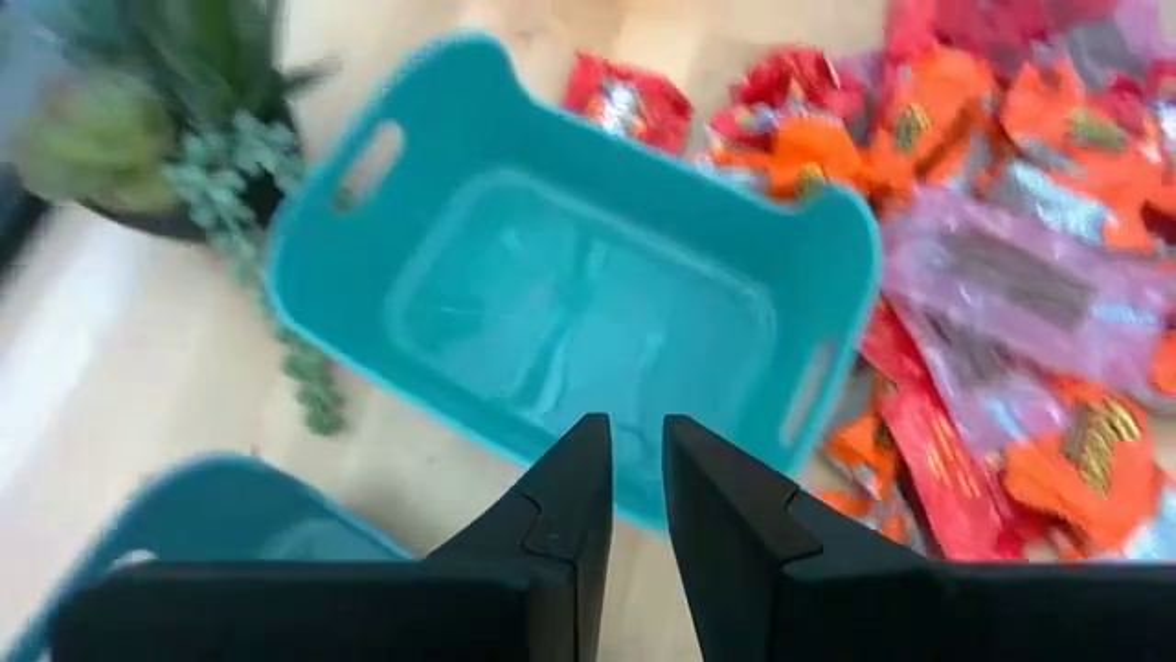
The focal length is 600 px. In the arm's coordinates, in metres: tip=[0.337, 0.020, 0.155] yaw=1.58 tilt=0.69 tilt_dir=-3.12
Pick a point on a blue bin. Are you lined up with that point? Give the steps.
Blue bin: at (548, 282)
Going straight down, the gripper lands at: (622, 502)
Error right in the picture ≈ -0.034 m
Error up in the picture ≈ 0.104 m
Picture right, in the arm's axes = (cos(yaw), sin(yaw)) = (cos(1.58), sin(1.58)) = (-0.009, 1.000)
Picture up, in the arm's axes = (-sin(yaw), cos(yaw)) = (-1.000, -0.009)
Move = error right × picture right + error up × picture up = -0.034 × (-0.009, 1.000) + 0.104 × (-1.000, -0.009) = (-0.104, -0.035) m
Goal = tip + move = (0.337, 0.020) + (-0.104, -0.035) = (0.233, -0.015) m
Distance to move = √((-0.104)² + (-0.035)²) = 0.110 m
Lined up (within 0.02 m)? 0.110 ≥ 0.02, so no
